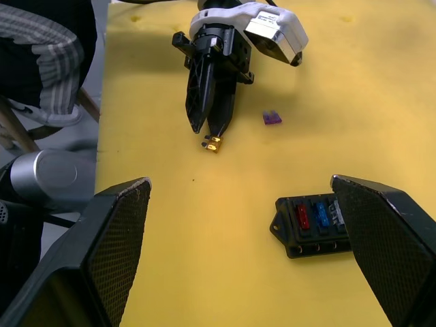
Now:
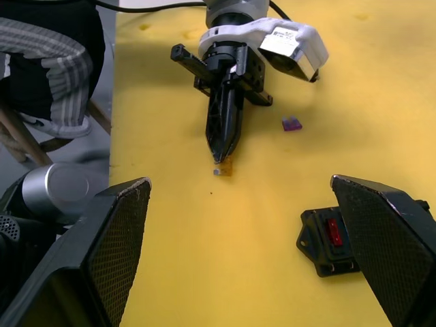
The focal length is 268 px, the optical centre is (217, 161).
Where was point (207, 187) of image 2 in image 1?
[190, 174]
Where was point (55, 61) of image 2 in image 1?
[46, 48]
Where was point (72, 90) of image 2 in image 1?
[62, 78]
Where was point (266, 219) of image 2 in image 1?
[243, 205]
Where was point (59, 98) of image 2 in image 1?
[49, 85]
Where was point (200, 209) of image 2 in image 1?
[182, 194]
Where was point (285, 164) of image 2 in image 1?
[264, 155]
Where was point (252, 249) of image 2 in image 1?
[229, 232]
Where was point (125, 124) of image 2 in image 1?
[113, 112]
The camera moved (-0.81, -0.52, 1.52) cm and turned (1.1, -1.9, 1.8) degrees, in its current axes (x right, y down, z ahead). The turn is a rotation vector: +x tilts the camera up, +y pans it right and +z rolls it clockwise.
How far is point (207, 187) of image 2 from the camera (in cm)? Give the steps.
In image 1: (190, 174)
Lens distortion: small
With the camera's turn undone = (190, 174) rotated by (-1.1, 1.9, -1.8) degrees = (199, 180)
Shift in x = 199 - 207 = -8 px, too small to triangulate
Depth ≈ 23.6 cm
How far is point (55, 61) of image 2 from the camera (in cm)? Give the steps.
In image 1: (46, 48)
Lens distortion: small
With the camera's turn undone = (46, 48) rotated by (-1.1, 1.9, -1.8) degrees = (56, 61)
Shift in x = 56 - 55 = 1 px, too small to triangulate
Depth ≈ 57.6 cm
